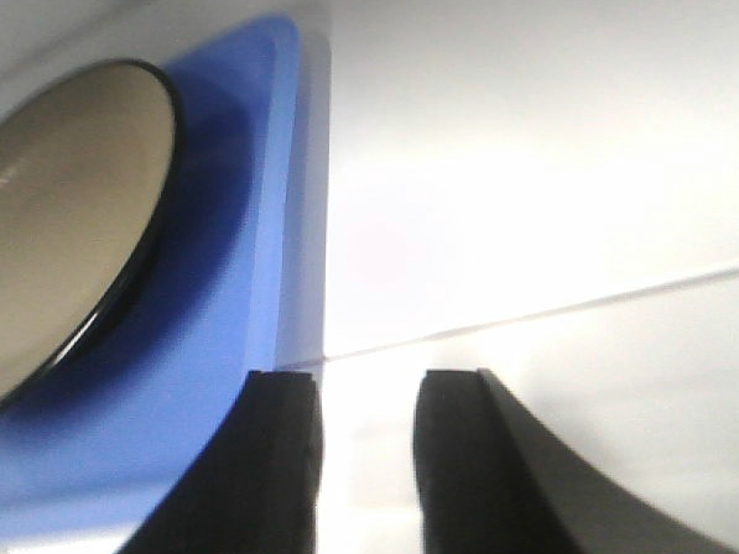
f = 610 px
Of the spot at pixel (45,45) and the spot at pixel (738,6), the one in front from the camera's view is the spot at pixel (738,6).
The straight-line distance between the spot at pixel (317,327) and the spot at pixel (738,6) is 20.1 centimetres.
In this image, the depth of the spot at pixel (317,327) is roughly 25.4 centimetres.
